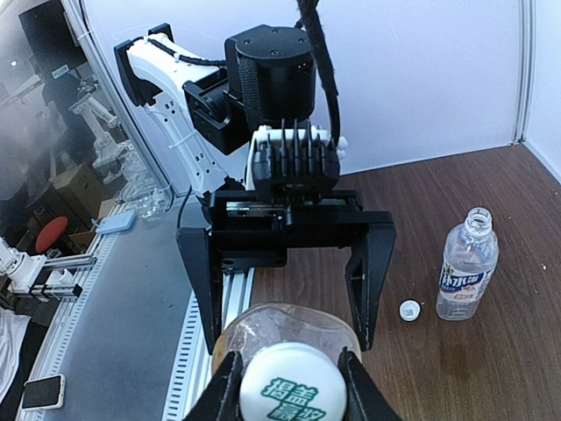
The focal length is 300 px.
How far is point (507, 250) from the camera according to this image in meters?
0.42

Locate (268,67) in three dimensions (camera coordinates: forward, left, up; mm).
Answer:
(176, 10, 90)

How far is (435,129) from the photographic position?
663 mm

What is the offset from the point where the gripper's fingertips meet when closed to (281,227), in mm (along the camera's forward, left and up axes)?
(88, 4, 43)

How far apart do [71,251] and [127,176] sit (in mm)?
1163

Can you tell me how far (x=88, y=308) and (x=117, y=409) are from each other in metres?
0.30

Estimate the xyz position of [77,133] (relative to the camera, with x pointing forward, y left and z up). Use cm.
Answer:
(119.8, 102.8, 37.1)

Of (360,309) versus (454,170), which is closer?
(360,309)

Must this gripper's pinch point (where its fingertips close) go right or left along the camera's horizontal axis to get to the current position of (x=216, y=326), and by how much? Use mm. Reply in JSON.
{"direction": "left", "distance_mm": 42}

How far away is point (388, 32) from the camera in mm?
520

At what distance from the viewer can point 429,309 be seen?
0.40 m

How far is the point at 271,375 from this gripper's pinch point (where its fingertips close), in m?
0.03

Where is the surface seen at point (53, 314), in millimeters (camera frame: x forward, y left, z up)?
(628, 654, -299)

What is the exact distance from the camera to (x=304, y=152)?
13.2 centimetres

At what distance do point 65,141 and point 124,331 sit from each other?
125.04 inches

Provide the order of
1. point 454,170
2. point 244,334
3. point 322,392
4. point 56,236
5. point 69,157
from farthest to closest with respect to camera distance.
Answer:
point 69,157 > point 56,236 > point 454,170 > point 244,334 > point 322,392

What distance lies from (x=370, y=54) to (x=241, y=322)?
1.998ft

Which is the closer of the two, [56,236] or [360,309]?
[360,309]

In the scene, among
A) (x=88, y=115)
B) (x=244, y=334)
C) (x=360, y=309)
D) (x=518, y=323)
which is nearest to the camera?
(x=244, y=334)

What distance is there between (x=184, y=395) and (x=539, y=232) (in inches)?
27.02

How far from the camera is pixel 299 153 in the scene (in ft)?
0.43

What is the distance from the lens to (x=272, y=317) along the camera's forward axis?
0.12 metres

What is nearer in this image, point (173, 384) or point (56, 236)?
point (173, 384)

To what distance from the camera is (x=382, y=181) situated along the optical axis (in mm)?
642

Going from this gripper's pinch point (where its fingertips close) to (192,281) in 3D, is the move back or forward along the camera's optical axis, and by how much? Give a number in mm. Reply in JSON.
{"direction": "forward", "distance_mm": 74}

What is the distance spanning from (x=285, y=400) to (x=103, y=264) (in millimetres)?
814

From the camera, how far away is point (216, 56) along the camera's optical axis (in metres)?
0.57
